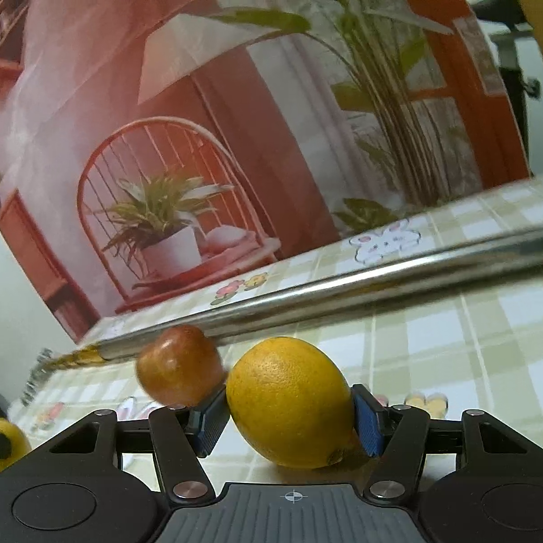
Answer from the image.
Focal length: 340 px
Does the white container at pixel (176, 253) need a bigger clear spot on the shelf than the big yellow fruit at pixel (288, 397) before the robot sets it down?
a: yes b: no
a
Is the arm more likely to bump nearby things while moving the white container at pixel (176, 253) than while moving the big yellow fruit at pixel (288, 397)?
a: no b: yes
b
